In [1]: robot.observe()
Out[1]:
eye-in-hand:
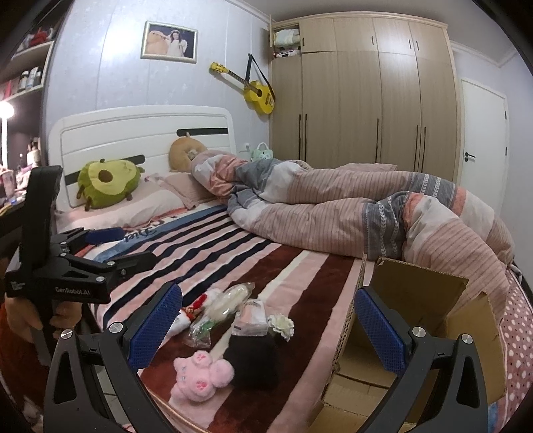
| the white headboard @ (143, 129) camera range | 999 mm |
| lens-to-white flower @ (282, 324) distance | 309 mm |
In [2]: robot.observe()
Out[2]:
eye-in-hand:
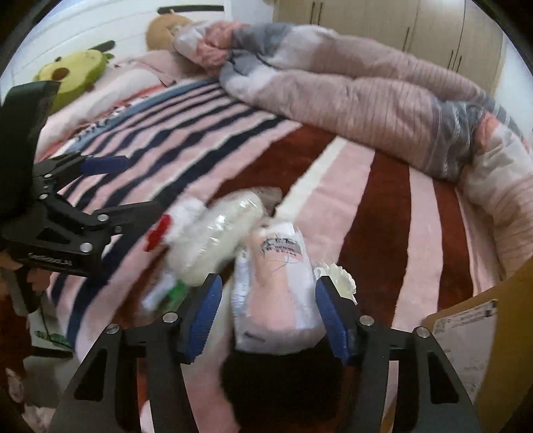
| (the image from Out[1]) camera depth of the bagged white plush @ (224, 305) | 332 mm |
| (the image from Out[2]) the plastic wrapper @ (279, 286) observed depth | 116 mm |
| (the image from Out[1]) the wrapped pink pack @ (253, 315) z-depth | 291 mm |
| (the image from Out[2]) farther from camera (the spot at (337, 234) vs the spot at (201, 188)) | The spot at (201, 188) |
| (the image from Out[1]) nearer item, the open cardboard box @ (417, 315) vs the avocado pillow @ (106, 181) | The open cardboard box |
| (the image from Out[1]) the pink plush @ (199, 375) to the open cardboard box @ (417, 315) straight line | 302 mm |
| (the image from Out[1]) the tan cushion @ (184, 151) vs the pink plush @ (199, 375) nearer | The pink plush |
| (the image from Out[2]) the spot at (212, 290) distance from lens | 103 mm |
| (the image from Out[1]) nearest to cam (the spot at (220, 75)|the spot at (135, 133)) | The spot at (135, 133) |
